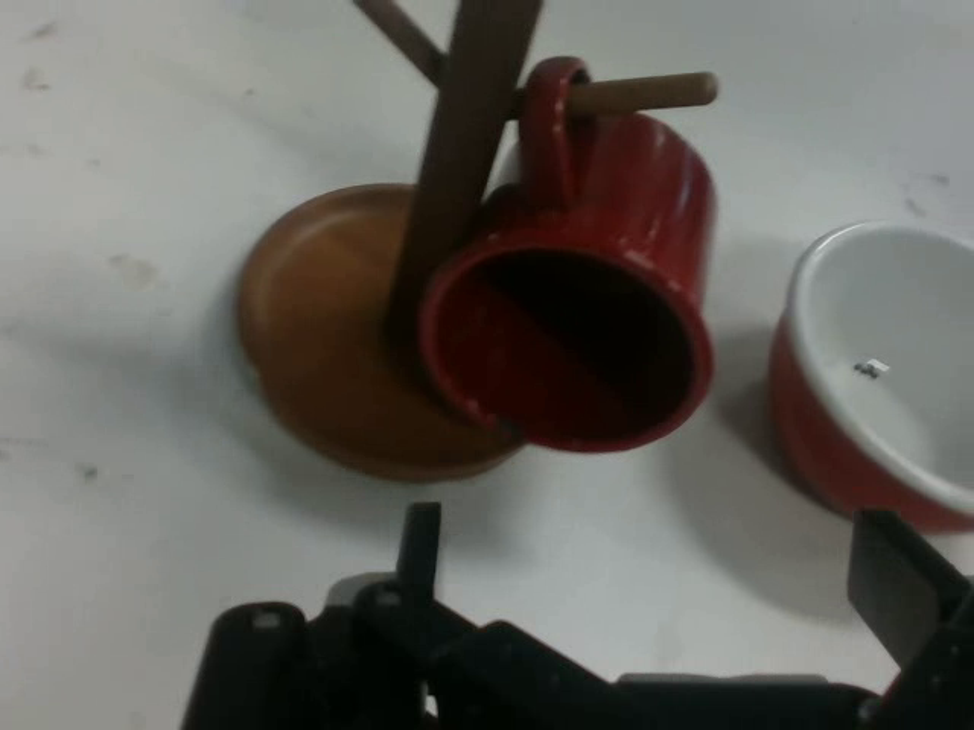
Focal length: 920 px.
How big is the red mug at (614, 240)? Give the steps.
Physical size ≈ 12.2 cm
Endpoints: (521, 434), (669, 128)
Size in the image = √((669 - 521)² + (434 - 128)²) = 340 px
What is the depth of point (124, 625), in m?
0.319
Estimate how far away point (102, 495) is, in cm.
34.2
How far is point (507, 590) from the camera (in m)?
0.358
